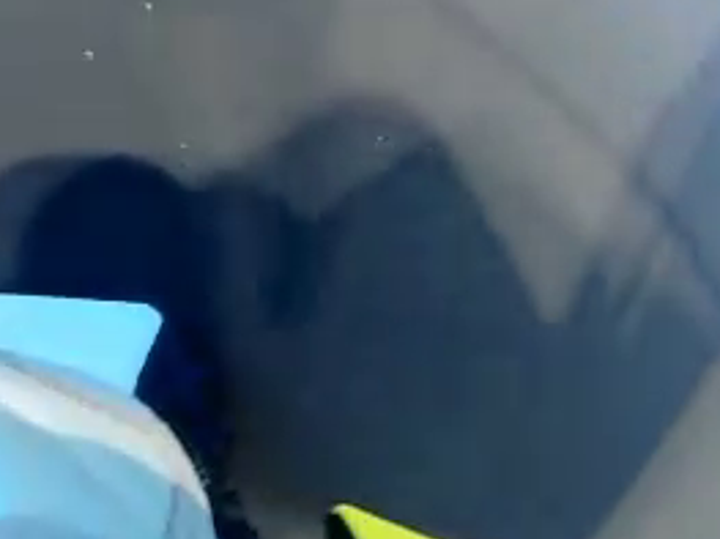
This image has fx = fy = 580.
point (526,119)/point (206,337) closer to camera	Point (206,337)
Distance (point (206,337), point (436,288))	68 mm
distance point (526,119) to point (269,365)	117 mm
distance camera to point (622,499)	201 mm
